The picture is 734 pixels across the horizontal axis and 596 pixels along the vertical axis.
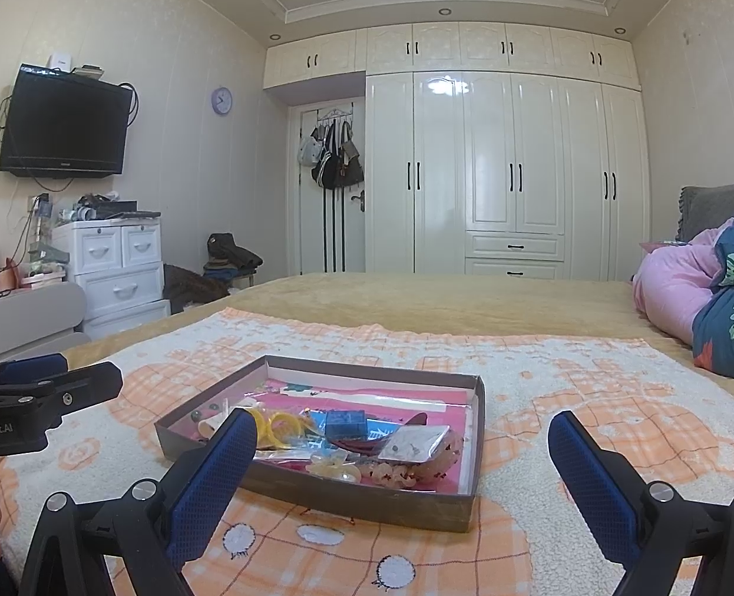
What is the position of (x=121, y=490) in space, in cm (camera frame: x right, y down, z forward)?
(-22.6, 16.6, 23.4)

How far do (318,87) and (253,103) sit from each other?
62.7 centimetres

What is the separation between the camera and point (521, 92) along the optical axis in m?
2.369

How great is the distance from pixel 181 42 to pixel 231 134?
3.077 ft

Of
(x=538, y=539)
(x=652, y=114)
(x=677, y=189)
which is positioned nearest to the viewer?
(x=538, y=539)

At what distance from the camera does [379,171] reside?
279.9cm

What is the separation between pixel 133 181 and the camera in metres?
1.723

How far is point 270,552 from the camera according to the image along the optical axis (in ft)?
0.649

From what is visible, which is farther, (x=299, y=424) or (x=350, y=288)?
(x=350, y=288)

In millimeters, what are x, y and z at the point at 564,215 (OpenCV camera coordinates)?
(1503, -655, 2449)

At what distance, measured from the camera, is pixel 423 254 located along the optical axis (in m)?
2.809

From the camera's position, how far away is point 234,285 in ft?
8.092

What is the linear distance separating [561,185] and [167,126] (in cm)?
285.7

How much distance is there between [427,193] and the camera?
8.951ft

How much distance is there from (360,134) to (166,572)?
3555 millimetres

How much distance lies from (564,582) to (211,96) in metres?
3.023

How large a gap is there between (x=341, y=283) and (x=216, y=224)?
156.4cm

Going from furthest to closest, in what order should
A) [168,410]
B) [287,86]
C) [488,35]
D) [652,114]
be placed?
[287,86], [488,35], [652,114], [168,410]

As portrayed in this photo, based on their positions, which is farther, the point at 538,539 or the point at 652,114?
the point at 652,114

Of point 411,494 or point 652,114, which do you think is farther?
point 652,114

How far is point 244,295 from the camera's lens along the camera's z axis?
1.221m

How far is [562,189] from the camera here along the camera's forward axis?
2.418 m

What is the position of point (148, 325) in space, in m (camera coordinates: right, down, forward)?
(-0.558, 0.063, 0.796)
